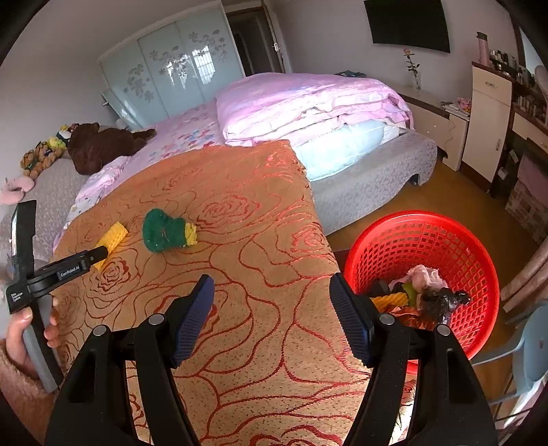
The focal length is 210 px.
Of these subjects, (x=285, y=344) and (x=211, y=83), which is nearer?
(x=285, y=344)

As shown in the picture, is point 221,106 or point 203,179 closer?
point 203,179

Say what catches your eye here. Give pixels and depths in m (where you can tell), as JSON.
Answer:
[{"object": "pink bed", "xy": [308, 103], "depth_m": 0.673}, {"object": "blue chair", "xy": [527, 350]}, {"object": "red basket", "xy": [428, 237], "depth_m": 0.241}]

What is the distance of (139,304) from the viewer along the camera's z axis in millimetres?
178

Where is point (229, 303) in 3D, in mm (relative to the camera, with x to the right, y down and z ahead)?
(-35, 64, 165)

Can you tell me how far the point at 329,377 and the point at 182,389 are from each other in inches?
4.37

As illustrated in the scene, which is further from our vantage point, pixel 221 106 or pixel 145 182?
pixel 221 106

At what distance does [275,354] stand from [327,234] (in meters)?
0.841

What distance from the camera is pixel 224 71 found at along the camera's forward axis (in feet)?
9.004

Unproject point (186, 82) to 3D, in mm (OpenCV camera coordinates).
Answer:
(-1406, -2366, 2675)

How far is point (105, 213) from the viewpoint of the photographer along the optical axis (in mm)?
349

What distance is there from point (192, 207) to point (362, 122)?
0.792 metres

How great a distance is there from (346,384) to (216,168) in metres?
0.340

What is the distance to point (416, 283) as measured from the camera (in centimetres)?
24.5

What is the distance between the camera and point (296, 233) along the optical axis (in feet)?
0.660

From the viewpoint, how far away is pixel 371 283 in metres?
0.293

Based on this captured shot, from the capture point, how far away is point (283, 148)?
1.118 feet

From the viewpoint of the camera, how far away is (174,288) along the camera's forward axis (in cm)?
18.6
